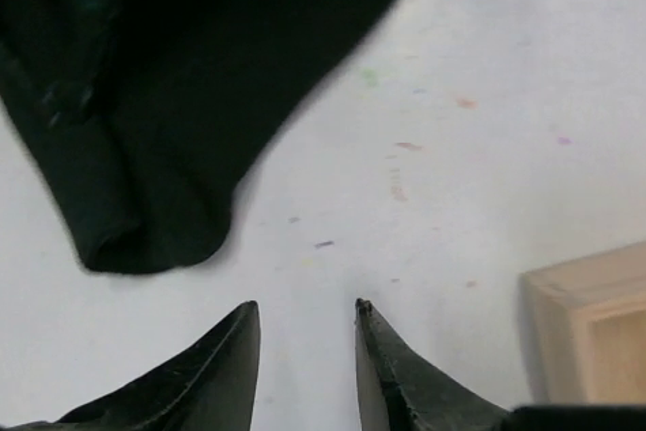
The gap from the gripper tips to the dark sock fabric at (151,53) is around 13 centimetres.
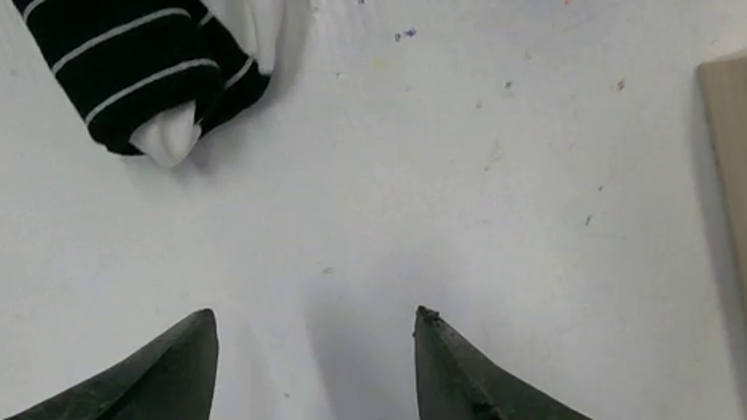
The gap from the gripper tips to the dark sock fabric at (125,45) is around 9 centimetres.
